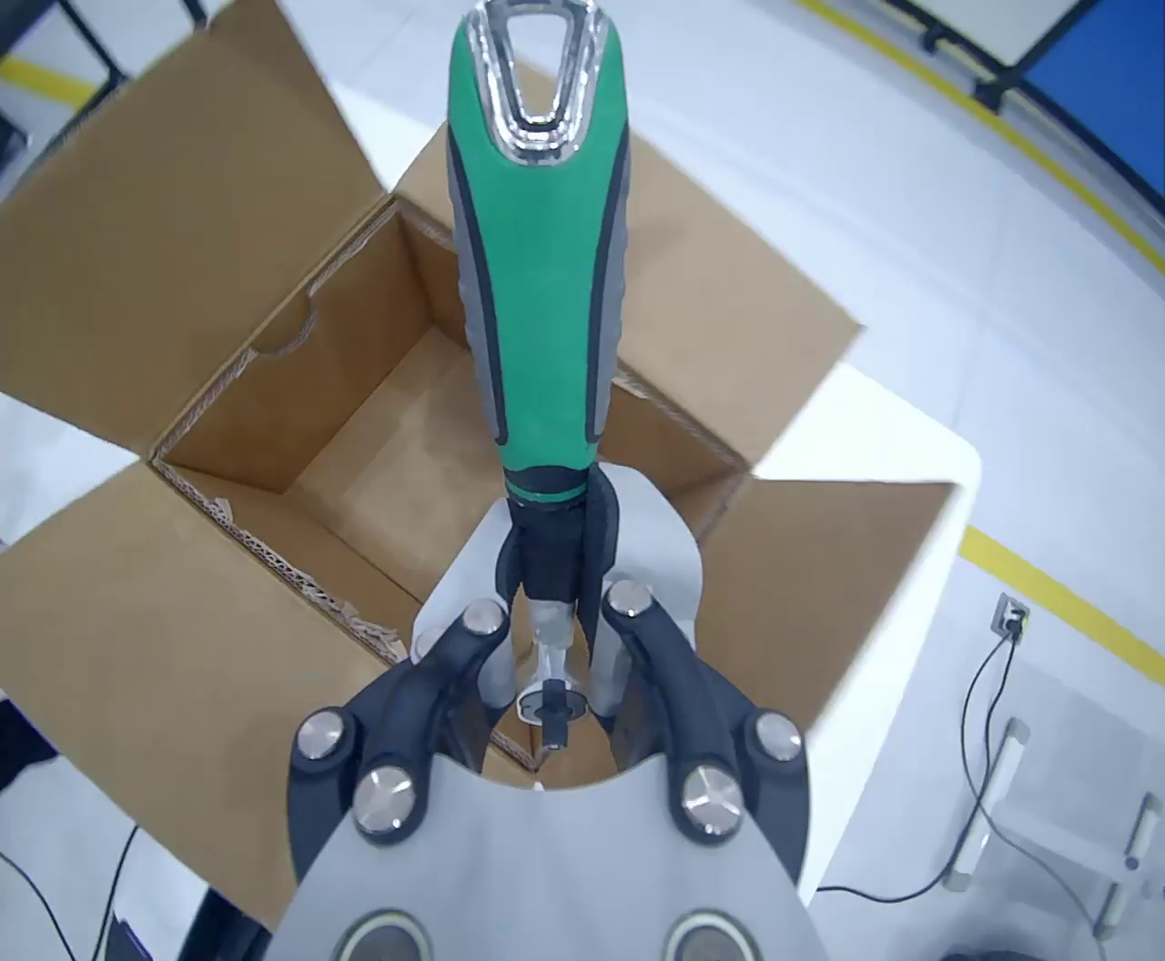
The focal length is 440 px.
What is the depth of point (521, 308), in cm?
7.2
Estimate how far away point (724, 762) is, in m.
0.060
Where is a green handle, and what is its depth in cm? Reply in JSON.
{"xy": [540, 228], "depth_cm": 6.3}
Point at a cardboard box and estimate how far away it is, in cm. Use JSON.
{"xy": [220, 295], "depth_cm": 24.7}
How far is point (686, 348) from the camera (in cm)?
29.6
